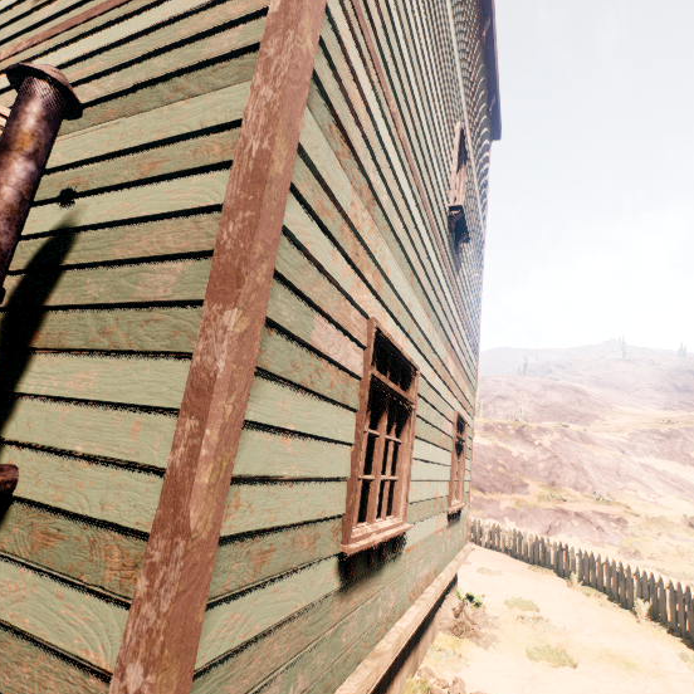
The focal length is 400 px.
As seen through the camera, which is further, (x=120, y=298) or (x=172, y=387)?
(x=120, y=298)

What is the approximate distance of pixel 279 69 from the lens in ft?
5.92

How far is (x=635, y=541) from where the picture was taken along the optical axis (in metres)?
16.9

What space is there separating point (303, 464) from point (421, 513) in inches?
113

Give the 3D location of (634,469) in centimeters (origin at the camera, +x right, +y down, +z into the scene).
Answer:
(2025, 869, 2787)

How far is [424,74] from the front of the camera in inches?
160

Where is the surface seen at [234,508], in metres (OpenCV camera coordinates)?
(-0.43, 0.62, 1.51)

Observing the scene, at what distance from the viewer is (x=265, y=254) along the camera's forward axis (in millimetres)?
1636

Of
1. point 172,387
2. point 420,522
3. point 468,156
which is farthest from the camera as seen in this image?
point 468,156

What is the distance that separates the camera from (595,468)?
27.8 metres

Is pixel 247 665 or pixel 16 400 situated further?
pixel 16 400

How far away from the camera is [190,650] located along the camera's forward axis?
1.28 metres

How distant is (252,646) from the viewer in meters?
1.63

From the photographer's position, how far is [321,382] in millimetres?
2138

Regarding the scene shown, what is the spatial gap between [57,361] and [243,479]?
41.6 inches

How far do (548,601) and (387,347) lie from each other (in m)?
8.69

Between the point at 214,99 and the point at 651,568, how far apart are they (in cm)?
1898

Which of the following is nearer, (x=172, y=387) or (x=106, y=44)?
(x=172, y=387)

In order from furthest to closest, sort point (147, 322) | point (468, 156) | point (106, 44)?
point (468, 156) → point (106, 44) → point (147, 322)

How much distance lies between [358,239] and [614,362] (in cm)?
8762

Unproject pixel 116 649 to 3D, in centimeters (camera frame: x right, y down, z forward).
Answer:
(-74, 98, 127)

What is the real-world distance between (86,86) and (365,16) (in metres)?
1.79

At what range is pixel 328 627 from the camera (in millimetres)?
2250
